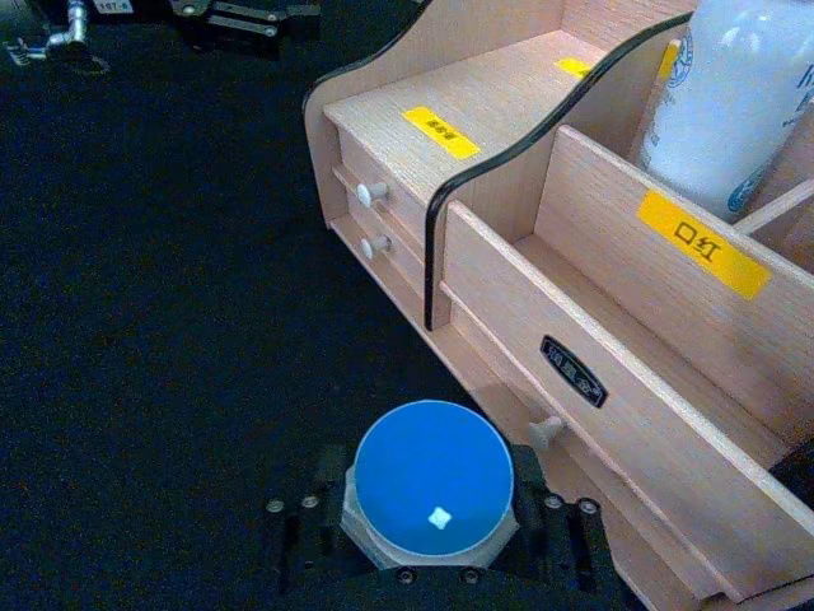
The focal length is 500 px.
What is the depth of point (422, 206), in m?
0.217
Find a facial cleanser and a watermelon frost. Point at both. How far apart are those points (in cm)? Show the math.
Facial cleanser: pixel (738, 101), depth ≈ 15.7 cm
Watermelon frost: pixel (434, 481), depth ≈ 15.3 cm
Gap across the image ≈ 15.3 cm
Depth gap = 15.7 - 15.3 = 0.4 cm
Total distance = √(gap across the image² + depth gap²) = √(15.3² + 0.4²) = 15.3 cm
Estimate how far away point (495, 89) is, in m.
0.273
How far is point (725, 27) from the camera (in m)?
0.150
